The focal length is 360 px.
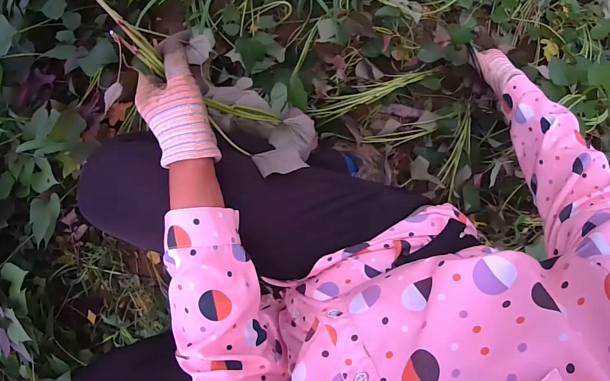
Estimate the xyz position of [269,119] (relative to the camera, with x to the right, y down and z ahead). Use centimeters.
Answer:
(-4.8, -9.6, 48.0)

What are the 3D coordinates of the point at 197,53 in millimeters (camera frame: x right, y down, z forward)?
(-116, -146, 350)

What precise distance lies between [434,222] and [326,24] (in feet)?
1.287

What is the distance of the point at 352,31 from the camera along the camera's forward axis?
492mm

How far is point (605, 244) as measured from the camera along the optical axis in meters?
0.189

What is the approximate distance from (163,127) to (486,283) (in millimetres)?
299

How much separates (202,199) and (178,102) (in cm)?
9.3

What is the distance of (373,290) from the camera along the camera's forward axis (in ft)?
0.946

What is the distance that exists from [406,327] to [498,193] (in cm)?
47.5

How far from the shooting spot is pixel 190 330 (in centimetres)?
32.2

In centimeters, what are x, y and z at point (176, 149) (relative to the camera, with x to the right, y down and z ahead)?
(-11.9, -4.0, 31.7)

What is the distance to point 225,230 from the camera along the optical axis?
0.342 metres

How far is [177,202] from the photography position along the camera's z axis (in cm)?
33.0

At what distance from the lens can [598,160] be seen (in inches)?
12.85

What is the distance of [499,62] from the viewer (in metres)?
0.470

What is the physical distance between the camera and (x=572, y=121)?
37.4 cm
